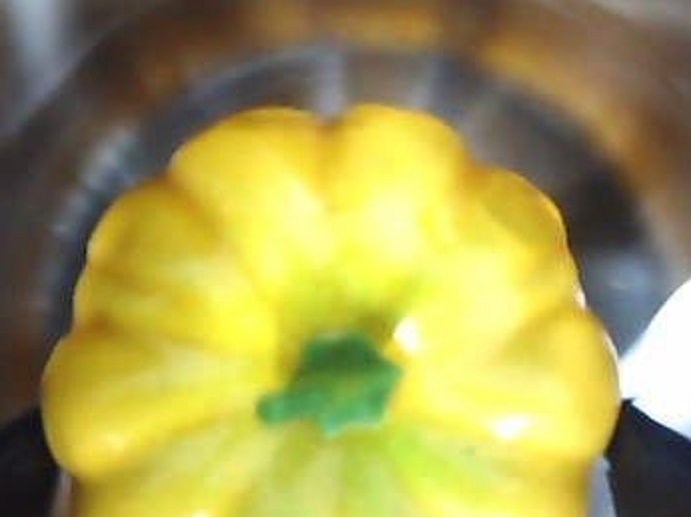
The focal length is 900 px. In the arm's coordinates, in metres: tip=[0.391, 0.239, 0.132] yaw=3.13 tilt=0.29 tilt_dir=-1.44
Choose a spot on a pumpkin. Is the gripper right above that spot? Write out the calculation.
Pumpkin: pixel (330, 386)
Where the gripper would land: (338, 434)
Error right in the image ≈ 0.000 m
Error up in the image ≈ 0.013 m
Image right, in the arm's axes = (cos(yaw), sin(yaw)) = (cos(3.13), sin(3.13)) = (-1.000, 0.012)
Image up, in the arm's axes = (-sin(yaw), cos(yaw)) = (-0.012, -1.000)
Move = error right × image right + error up × image up = 0.000 × (-1.000, 0.012) + 0.013 × (-0.012, -1.000) = (0.000, -0.013) m
Target = tip + move = (0.391, 0.239) + (0.000, -0.013) = (0.391, 0.226) m
Length of the move = √(0.000² + (-0.013)²) = 0.013 m
Lined up (within 0.02 m)? 0.013 < 0.02, so yes
